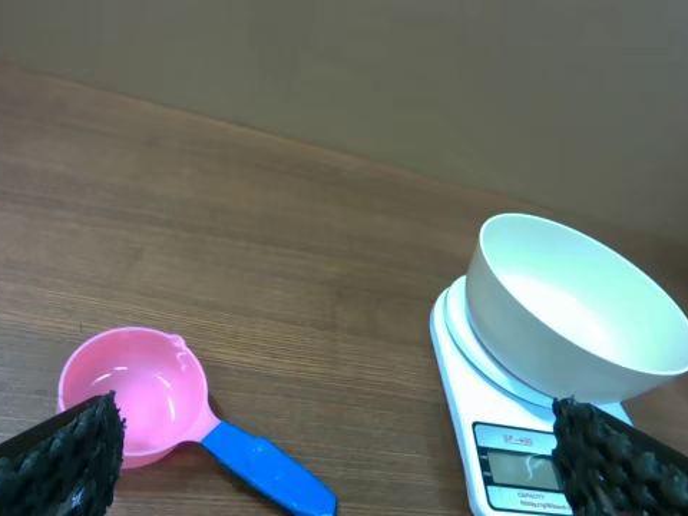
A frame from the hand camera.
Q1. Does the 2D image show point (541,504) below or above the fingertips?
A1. Below.

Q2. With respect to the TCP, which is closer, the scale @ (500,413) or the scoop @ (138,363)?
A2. The scoop.

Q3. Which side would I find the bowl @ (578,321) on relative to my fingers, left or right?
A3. Right.

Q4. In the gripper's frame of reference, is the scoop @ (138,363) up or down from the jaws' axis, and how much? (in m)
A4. Down: 0.102 m.

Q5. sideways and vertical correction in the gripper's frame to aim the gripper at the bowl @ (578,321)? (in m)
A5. Right: 0.197 m and down: 0.150 m.

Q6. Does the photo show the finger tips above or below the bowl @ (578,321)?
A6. Below.

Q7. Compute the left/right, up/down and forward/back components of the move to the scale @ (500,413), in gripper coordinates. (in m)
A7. Right: 0.107 m, down: 0.166 m and forward: 0.172 m.

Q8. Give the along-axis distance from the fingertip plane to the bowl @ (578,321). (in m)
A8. 0.262 m.

